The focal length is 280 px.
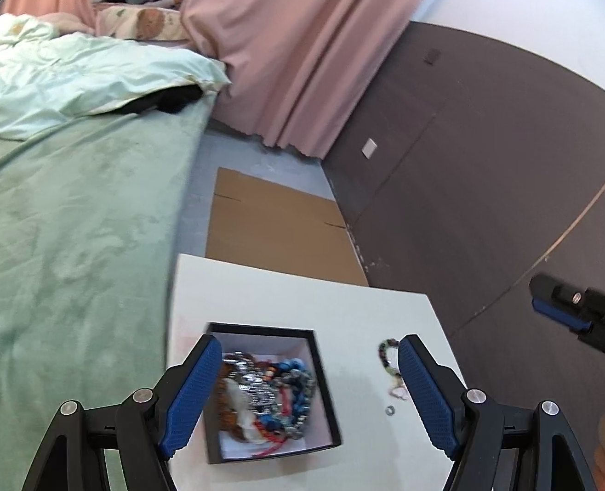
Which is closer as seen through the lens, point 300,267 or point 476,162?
point 476,162

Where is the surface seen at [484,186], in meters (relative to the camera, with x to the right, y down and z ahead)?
(0.583, -0.200, 0.762)

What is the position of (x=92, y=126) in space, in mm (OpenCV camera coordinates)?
(-411, -241, 407)

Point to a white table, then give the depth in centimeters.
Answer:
[287,297], 35.5 centimeters

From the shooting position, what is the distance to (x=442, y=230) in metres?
0.90

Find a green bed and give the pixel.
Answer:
[43,241]

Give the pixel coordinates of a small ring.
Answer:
(390, 411)

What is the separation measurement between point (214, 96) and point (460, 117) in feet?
2.94

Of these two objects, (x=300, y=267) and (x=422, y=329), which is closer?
(x=422, y=329)

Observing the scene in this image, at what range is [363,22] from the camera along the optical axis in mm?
1143

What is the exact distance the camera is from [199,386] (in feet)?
0.28

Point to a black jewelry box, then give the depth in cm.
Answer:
(322, 375), 23.7 cm

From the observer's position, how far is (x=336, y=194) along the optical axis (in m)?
1.60

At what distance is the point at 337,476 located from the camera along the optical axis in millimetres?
209

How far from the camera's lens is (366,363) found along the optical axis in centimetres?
33.4

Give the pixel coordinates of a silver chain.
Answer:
(257, 390)

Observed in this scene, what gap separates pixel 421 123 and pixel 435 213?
1.439 feet

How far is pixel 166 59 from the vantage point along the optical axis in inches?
21.89

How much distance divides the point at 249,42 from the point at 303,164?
84.8cm

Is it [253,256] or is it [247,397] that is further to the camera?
[253,256]

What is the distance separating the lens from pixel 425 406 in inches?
3.04

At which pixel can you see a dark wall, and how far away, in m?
(490, 173), 0.746 m

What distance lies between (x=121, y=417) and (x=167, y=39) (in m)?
1.72
